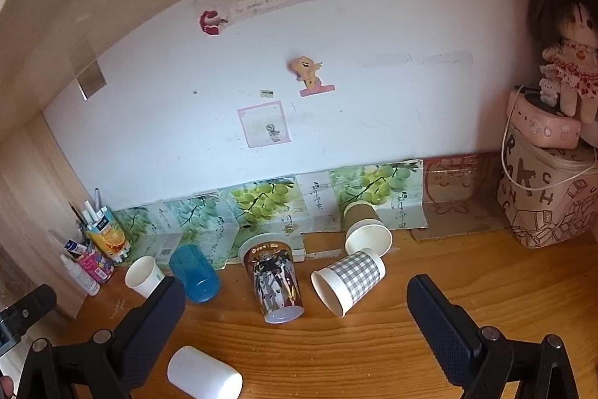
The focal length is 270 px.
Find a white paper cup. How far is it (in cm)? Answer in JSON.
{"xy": [143, 276], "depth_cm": 41.2}
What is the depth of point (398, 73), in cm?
32.2
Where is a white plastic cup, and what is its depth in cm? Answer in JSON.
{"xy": [201, 375], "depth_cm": 26.3}
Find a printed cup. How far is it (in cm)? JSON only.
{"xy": [366, 231], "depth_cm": 37.6}
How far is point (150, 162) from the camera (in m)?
0.47
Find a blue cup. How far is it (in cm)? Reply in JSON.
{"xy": [189, 264], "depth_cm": 42.2}
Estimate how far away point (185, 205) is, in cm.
53.3
